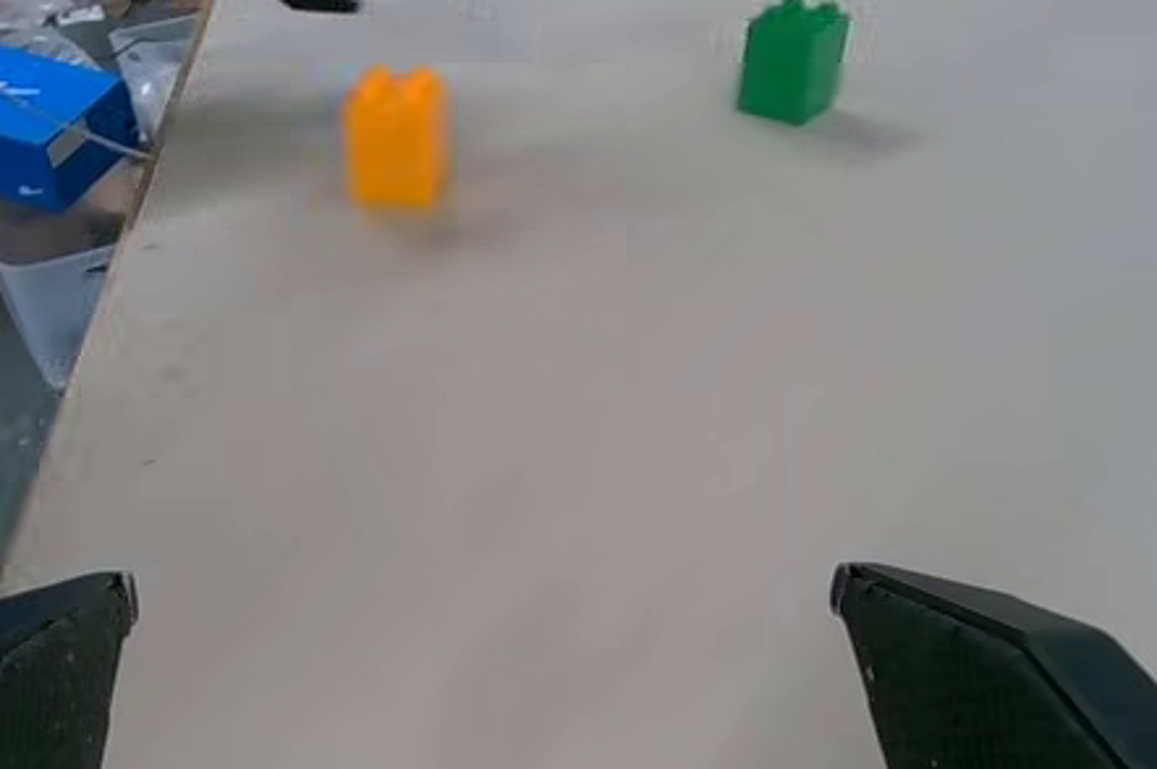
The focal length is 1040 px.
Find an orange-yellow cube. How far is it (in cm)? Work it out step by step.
Pixel: (396, 116)
Edge pixels: (395, 77), (395, 205)
Size in pixels = 205 - 77 = 128 px
True size ≈ 4.3 cm
Depth = focal length * true size / size in pixels = 1040 * 4.3 / 128 = 34.9 cm
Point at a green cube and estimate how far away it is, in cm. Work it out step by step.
Pixel: (799, 40)
Edge pixels: (744, 51), (839, 68)
Size in pixels = sqrt((839 - 744)^2 + (68 - 51)^2) = 97 px
True size ≈ 4.0 cm
Depth = focal length * true size / size in pixels = 1040 * 4.0 / 97 = 42.9 cm
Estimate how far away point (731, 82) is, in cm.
46.2
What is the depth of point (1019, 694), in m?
0.07
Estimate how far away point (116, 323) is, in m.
0.33
